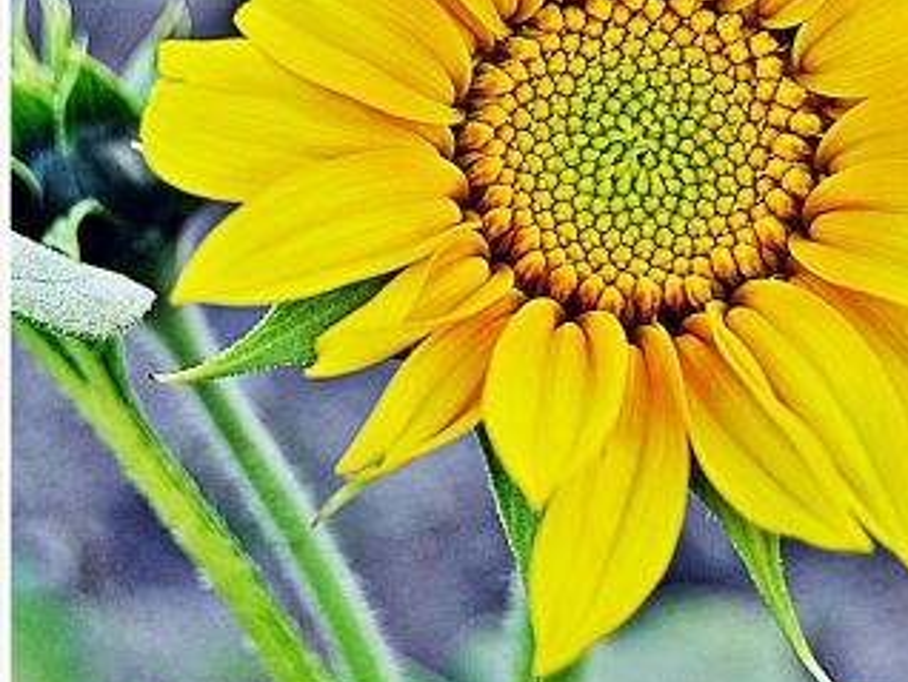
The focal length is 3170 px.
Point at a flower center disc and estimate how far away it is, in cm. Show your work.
Pixel: (638, 152)
Edge pixels: (458, 146), (809, 158)
Size in pixels = sqrt((809 - 458)^2 + (158 - 146)^2) = 351 px
True size ≈ 3.8 cm
Distance = focal length * true size / size in pixels = 3170 * 3.8 / 351 = 34.3 cm
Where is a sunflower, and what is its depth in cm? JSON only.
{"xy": [692, 112], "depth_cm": 34.6}
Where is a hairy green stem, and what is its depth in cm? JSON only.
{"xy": [292, 526], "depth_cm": 38.4}
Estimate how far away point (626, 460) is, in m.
0.319
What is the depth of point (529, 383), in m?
0.316
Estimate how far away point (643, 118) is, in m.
0.346
